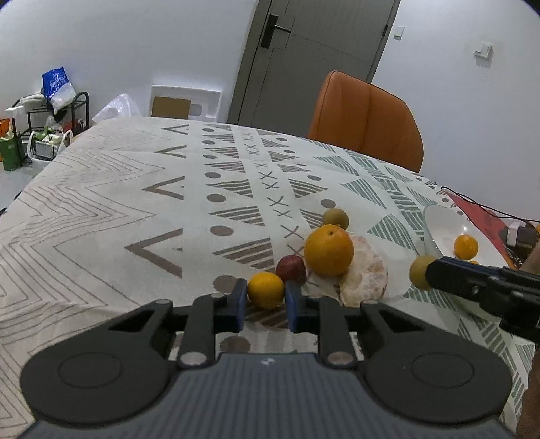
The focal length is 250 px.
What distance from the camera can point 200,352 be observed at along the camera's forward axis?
0.205 feet

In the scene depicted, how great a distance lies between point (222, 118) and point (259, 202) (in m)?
1.466

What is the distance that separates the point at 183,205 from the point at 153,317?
5.98 inches

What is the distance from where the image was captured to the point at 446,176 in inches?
36.71

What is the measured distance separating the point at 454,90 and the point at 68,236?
1.408 meters

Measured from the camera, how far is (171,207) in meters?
0.212

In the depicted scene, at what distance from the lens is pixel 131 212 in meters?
0.193

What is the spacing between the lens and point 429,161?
103.5 centimetres

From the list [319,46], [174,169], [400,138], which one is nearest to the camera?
[174,169]

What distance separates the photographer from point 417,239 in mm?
285

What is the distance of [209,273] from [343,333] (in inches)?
4.76

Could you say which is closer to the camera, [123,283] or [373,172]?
[123,283]

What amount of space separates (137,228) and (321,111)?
0.565m

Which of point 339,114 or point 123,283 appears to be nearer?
point 123,283

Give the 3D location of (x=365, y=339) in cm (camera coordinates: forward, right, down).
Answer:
(8.3, 3.7, 4.3)

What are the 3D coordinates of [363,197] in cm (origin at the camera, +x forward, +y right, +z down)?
(32.6, 13.2, -3.9)

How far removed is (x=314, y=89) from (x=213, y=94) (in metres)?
0.657

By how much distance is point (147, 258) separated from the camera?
0.163 m

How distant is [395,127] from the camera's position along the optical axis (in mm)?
738

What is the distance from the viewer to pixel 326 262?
0.189 metres

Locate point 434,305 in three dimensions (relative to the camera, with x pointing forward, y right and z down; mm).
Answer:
(205, 171, 82)

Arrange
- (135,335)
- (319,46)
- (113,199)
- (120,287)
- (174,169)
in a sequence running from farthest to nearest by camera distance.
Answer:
1. (319,46)
2. (174,169)
3. (113,199)
4. (120,287)
5. (135,335)

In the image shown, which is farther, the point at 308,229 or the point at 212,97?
the point at 212,97
